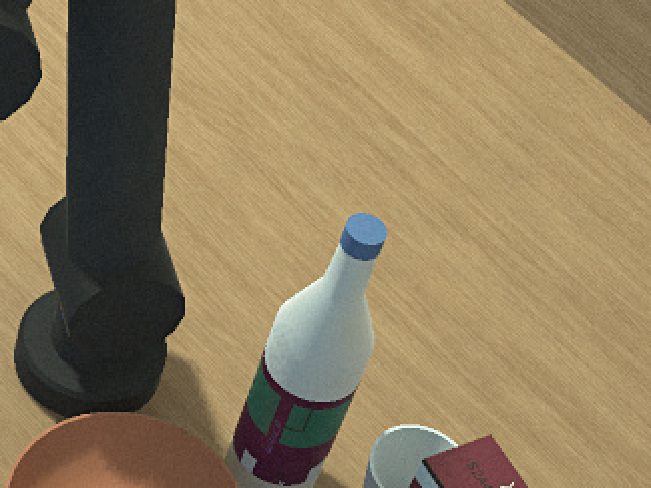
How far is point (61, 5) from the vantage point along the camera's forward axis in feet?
6.050

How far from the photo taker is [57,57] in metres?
1.793

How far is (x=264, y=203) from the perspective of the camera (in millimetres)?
1732

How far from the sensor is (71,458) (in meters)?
1.461

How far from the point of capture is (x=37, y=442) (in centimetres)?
143.2

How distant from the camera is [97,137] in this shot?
1305 mm

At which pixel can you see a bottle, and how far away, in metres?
(308, 376), 1.374 metres

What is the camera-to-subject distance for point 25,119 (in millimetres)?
1726
